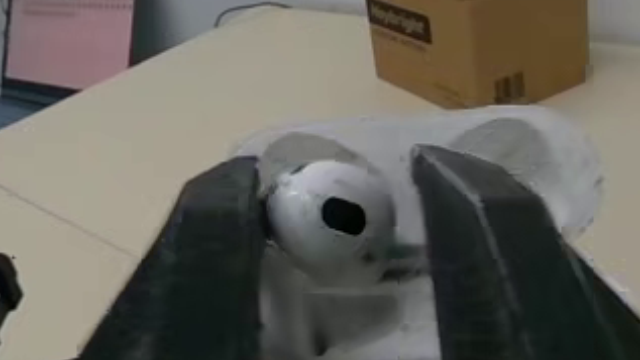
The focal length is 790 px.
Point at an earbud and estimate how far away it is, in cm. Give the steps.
Location: (332, 209)
Opposite edges: (331, 160), (331, 284)
Size in the image = 284 - 160 = 124 px
Real size ≈ 1.4 cm
Distance from the camera = focal length × real size / size in the image = 790 × 1.4 / 124 = 8.9 cm
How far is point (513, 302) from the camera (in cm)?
6.6
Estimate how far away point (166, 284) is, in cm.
7.0
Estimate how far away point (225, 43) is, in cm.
87.4
